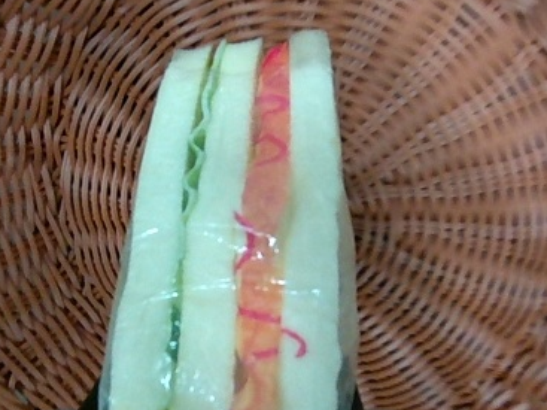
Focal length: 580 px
Question: Camera distance of the basket at [511, 127]?
A. 21 cm B. 93 cm C. 196 cm D. 45 cm
Answer: A

Question: Give the 3D distance separating the basket at [511, 127] and the sandwich at [237, 306].
A. 43 cm B. 14 cm C. 25 cm D. 74 cm
Answer: B

Question: What's the distance from my viewpoint to the sandwich at [237, 306]?
A. 12 cm B. 23 cm C. 6 cm
Answer: A

Question: Let me know the depth of the spot at [60, 306].
A. 26 cm B. 164 cm C. 89 cm D. 48 cm
Answer: A

Question: how far is it the spot at [500, 6] to the spot at [79, 41]
A. 16 cm B. 62 cm C. 32 cm
Answer: A

Question: What is the distance between the camera and the spot at [35, 219]?
A. 17 cm B. 8 cm C. 11 cm D. 26 cm
Answer: D

Question: What depth would a depth sensor at the camera report for the spot at [410, 85]?
A. 22 cm B. 32 cm C. 15 cm D. 10 cm
Answer: A

